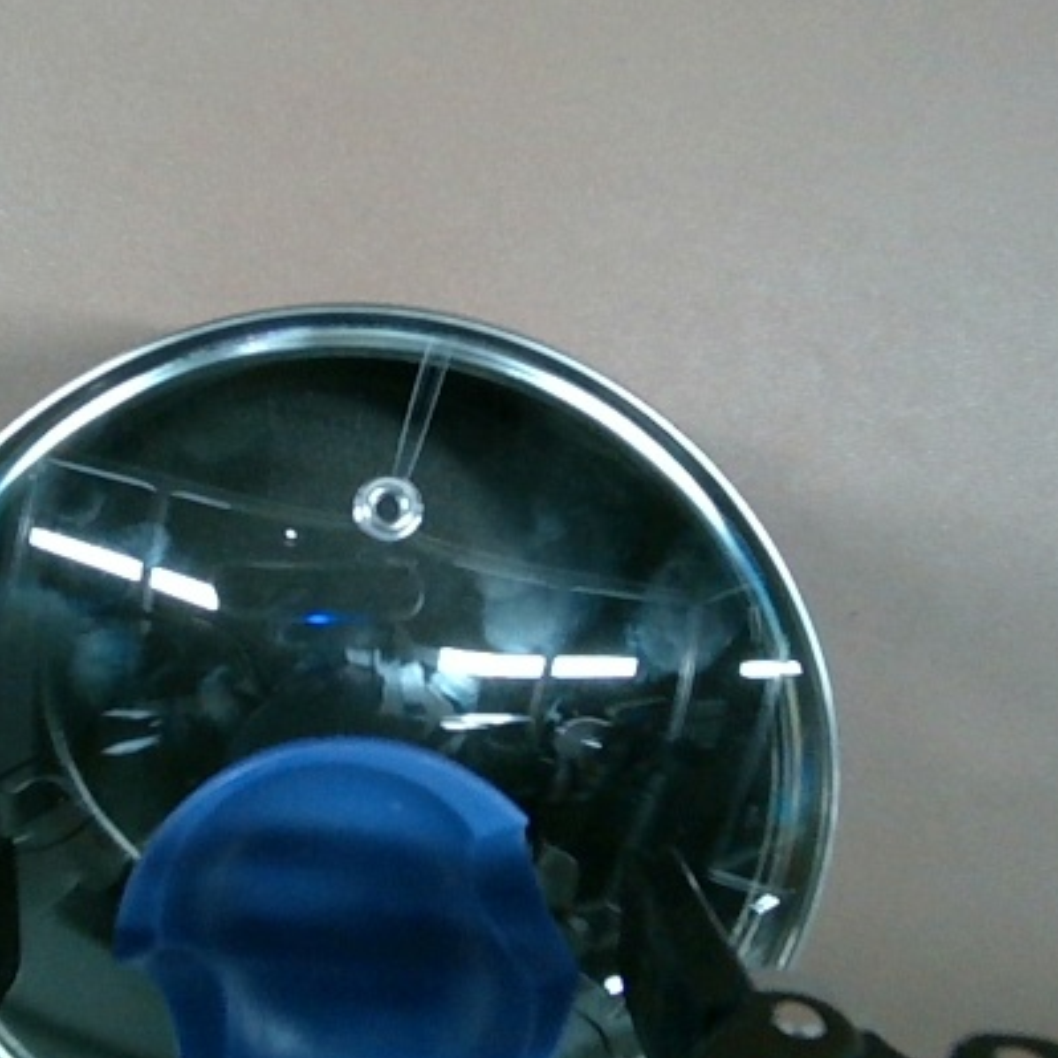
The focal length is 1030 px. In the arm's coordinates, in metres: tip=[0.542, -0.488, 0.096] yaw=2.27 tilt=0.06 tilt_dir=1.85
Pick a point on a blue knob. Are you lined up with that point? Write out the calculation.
Blue knob: at (338, 942)
Going straight down, the gripper lands at: (320, 903)
Error right in the image ≈ 0.003 m
Error up in the image ≈ 0.009 m, ignoring height (the point only appears below the landing spot because of the viewpoint)
Image right, in the arm's axes = (cos(yaw), sin(yaw)) = (cos(2.27), sin(2.27)) = (-0.644, 0.765)
Image up, in the arm's axes = (-sin(yaw), cos(yaw)) = (-0.765, -0.644)
Move = error right × image right + error up × image up = 0.003 × (-0.644, 0.765) + 0.009 × (-0.765, -0.644) = (-0.009, -0.004) m
Goal = tip + move = (0.542, -0.488) + (-0.009, -0.004) = (0.533, -0.492) m
Length of the move = √((-0.009)² + (-0.004)²) = 0.010 m
Lined up (within 0.02 m)? 0.010 < 0.02, so yes
